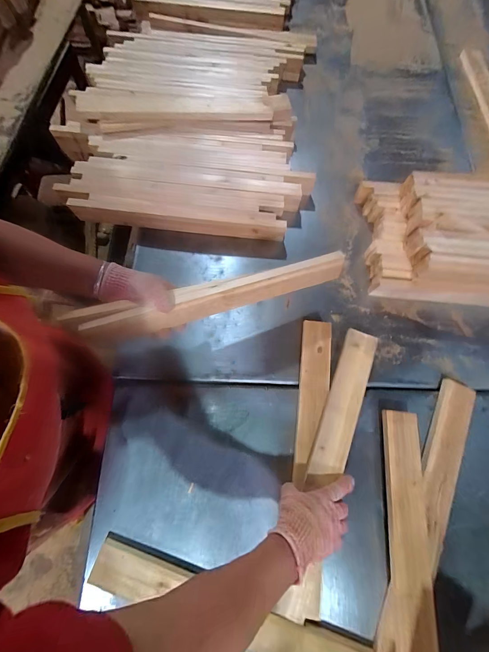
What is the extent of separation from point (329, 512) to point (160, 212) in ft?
2.257

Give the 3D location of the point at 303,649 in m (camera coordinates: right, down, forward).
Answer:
(0.096, 0.524, 0.453)

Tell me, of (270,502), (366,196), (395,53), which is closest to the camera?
(270,502)

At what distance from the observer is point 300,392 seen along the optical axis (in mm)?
561

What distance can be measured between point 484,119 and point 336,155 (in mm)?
518

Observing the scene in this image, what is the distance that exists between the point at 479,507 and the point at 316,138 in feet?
3.280

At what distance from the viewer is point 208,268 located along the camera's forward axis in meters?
0.665

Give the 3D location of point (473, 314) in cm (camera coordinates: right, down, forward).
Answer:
(55.1, -3.0, 65.5)

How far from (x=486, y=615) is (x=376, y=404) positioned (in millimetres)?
375

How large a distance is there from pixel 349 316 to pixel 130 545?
0.632 metres

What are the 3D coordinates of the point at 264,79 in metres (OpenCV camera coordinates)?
(0.061, -0.747, 0.792)

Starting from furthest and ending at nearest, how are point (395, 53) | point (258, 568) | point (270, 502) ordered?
point (395, 53) > point (270, 502) > point (258, 568)

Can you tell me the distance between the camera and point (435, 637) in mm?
467

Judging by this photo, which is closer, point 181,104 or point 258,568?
point 258,568

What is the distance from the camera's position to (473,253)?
1.835ft

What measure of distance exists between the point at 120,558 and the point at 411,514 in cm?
51.6

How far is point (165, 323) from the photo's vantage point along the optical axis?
0.483 meters

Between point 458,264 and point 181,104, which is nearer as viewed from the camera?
point 458,264

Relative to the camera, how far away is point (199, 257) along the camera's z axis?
66.6cm

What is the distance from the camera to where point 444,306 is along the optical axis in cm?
65.9

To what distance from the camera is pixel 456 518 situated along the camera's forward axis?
54.1cm

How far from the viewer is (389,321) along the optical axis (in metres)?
0.642

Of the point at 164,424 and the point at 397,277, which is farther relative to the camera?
the point at 397,277
